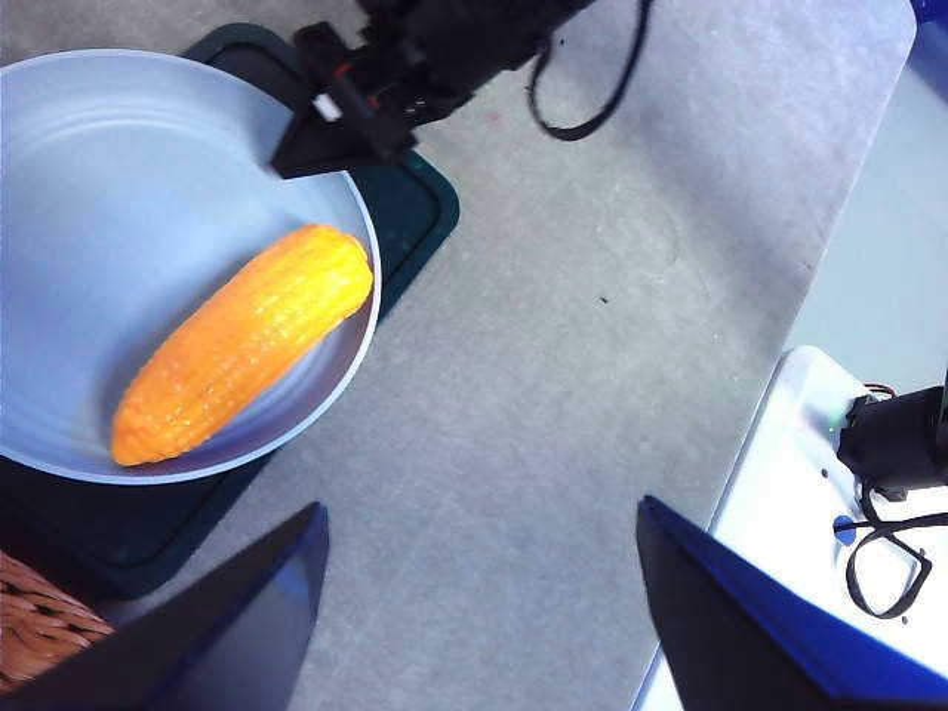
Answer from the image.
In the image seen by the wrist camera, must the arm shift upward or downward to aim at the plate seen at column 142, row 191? up
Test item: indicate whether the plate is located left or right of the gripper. left
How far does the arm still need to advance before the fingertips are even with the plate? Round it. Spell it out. twenty-four centimetres
